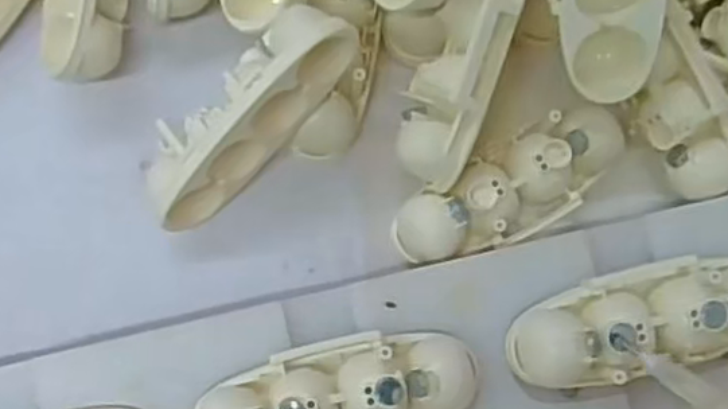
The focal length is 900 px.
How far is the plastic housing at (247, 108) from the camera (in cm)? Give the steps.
Edge pixels: (153, 203), (352, 25)
Real span: about 6.2 cm
Apparent span = sqrt((352 - 153)^2 + (203 - 25)^2) = 267 px
Depth = focal length * real span / apparent span = 900 * 6.2 / 267 = 20.9 cm
